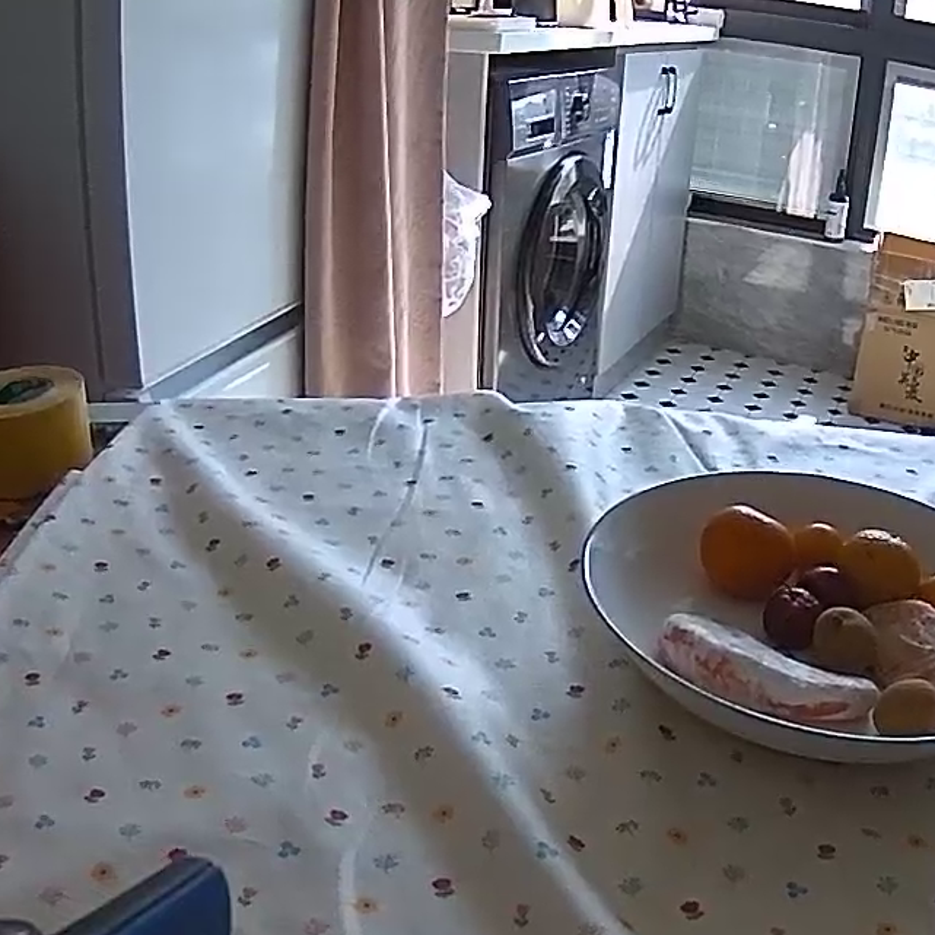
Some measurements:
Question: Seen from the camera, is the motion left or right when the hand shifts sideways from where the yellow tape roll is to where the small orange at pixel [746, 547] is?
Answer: Right

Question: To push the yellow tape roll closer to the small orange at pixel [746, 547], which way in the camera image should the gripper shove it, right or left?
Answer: Right

